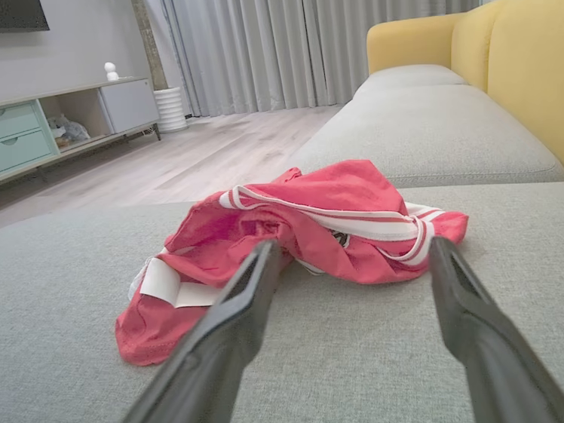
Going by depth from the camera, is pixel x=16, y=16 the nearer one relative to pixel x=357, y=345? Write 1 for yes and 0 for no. 0
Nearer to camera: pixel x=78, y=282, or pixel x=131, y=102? pixel x=78, y=282
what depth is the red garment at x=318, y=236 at 10.3 inches
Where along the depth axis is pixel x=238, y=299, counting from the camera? 3.4 inches
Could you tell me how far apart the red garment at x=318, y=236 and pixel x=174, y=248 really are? 4.0 inches
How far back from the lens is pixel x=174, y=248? 11.0 inches
